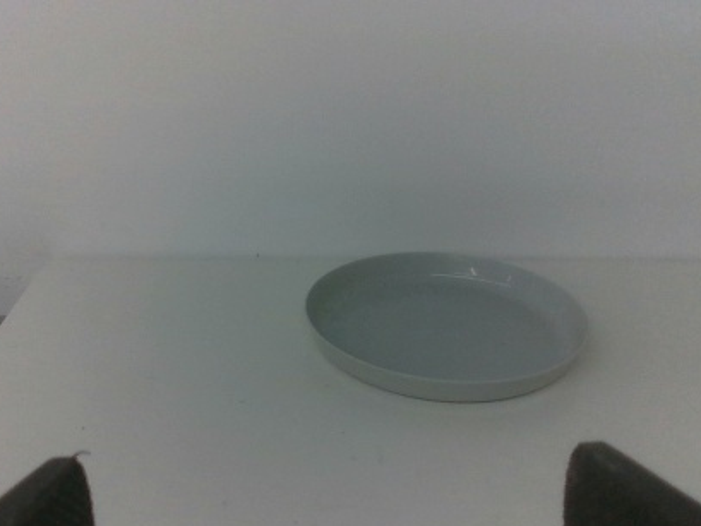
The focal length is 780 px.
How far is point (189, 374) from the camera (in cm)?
48.3
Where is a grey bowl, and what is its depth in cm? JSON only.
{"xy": [448, 322], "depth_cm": 53.8}
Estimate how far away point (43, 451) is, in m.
0.412
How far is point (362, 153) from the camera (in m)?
0.605
